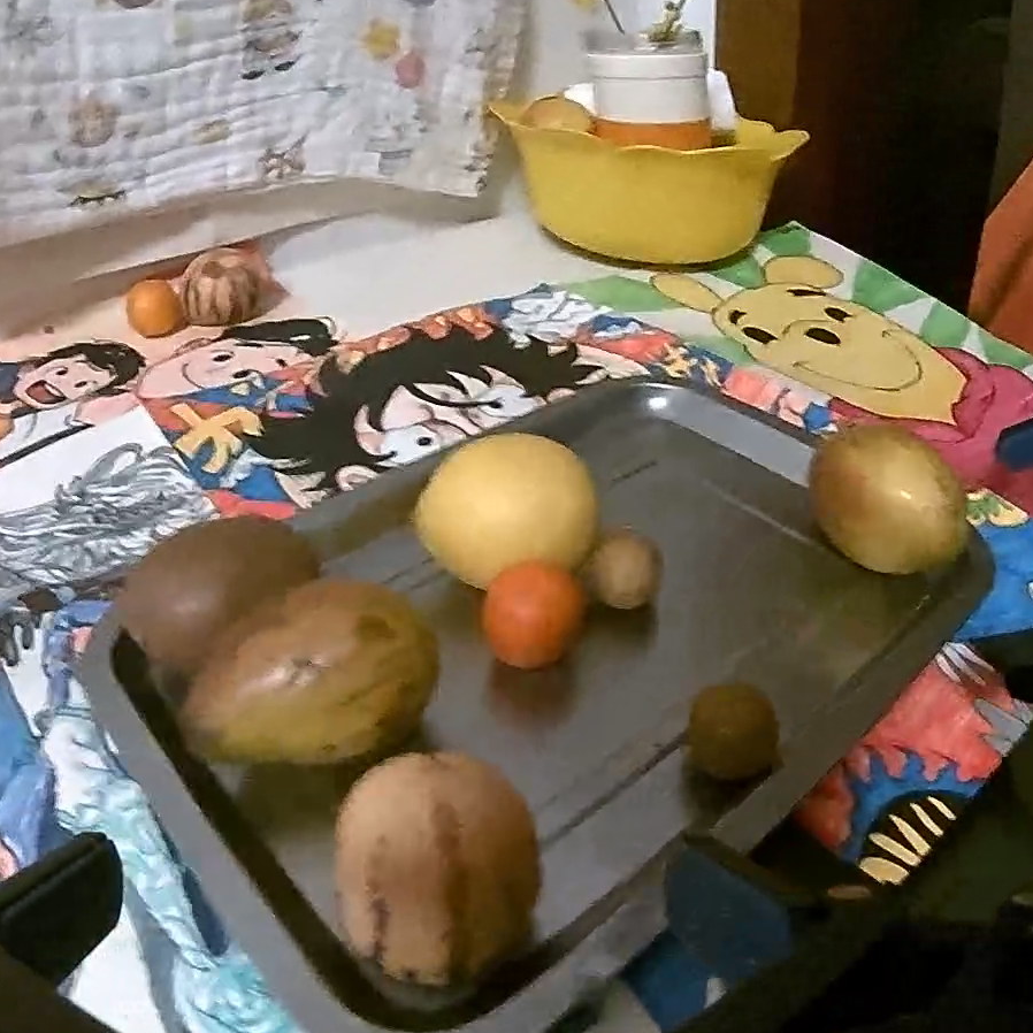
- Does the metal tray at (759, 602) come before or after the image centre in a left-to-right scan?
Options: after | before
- after
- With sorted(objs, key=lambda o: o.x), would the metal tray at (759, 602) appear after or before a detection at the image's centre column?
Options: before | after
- after
